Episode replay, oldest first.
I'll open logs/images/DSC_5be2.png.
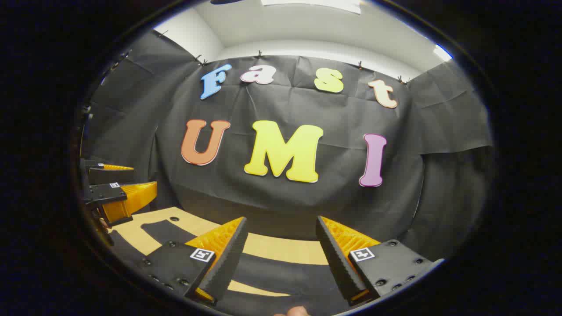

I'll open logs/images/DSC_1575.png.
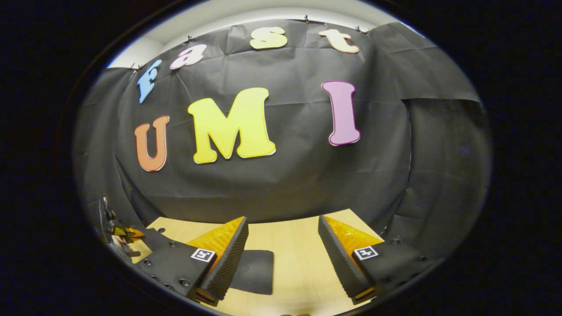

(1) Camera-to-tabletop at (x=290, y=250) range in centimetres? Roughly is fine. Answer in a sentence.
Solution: In camera coordinates, the tabletop at (x=290, y=250) has a depth of 46 cm.
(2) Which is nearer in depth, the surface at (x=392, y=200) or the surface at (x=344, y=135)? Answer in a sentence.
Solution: In this photo, of the surface at (x=392, y=200) and the surface at (x=344, y=135), the one closer to the camera is the surface at (x=344, y=135).
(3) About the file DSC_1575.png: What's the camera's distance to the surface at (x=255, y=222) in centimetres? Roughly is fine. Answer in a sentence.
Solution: The z-distance from the camera to the surface at (x=255, y=222) is 67 cm.
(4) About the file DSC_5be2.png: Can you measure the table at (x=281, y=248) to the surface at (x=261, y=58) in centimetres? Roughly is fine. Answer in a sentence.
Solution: The actual distance between the table at (x=281, y=248) and the surface at (x=261, y=58) is close to 140 cm.
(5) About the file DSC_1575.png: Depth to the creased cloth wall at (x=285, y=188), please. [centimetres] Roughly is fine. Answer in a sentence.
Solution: The creased cloth wall at (x=285, y=188) has a depth from the camera of 63 cm.
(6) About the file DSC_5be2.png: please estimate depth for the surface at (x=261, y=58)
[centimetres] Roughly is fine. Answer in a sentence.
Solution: The distance from the camera to the surface at (x=261, y=58) comes out to 82 cm.
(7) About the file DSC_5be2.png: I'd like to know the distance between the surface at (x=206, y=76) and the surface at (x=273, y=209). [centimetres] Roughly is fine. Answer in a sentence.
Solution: The actual distance between the surface at (x=206, y=76) and the surface at (x=273, y=209) is close to 119 cm.
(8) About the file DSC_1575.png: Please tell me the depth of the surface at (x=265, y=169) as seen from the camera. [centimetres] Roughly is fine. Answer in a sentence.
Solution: The surface at (x=265, y=169) lies at roughly 60 cm from the camera.
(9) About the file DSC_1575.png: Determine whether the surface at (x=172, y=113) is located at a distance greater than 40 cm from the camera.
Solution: Yes
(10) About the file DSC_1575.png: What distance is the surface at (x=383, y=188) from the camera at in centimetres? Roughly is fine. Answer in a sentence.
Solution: The estimated depth of the surface at (x=383, y=188) from the camera is 65 cm.
